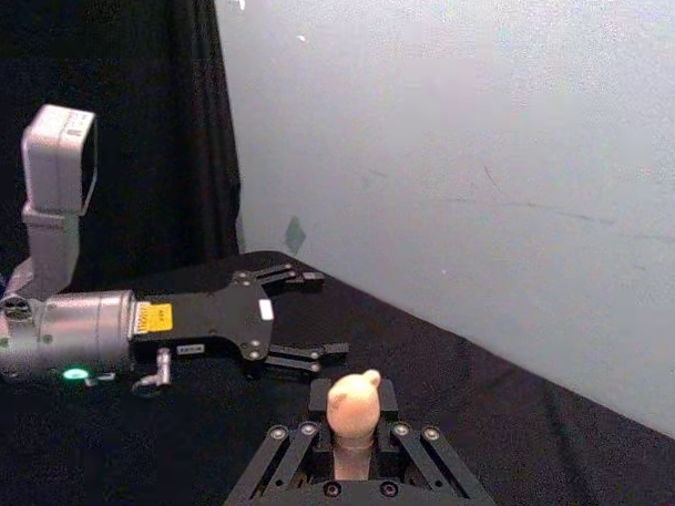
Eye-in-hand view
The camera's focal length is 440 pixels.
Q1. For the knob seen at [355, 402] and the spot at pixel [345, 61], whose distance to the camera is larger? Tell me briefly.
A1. The spot at pixel [345, 61].

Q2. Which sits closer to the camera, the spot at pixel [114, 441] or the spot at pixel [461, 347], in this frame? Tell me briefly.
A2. The spot at pixel [114, 441], it seems.

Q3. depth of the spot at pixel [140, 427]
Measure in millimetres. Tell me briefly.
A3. Estimated at 392 millimeters.

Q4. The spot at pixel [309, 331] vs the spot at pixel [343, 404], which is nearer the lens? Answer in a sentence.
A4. The spot at pixel [343, 404] is in front.

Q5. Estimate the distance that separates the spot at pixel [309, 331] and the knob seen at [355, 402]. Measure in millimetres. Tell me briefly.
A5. Around 435 millimeters, point to point.

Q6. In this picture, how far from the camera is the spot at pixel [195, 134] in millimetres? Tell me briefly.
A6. 866 millimeters, roughly.

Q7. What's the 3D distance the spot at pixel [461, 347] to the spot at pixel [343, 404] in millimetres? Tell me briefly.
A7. About 415 millimeters apart.

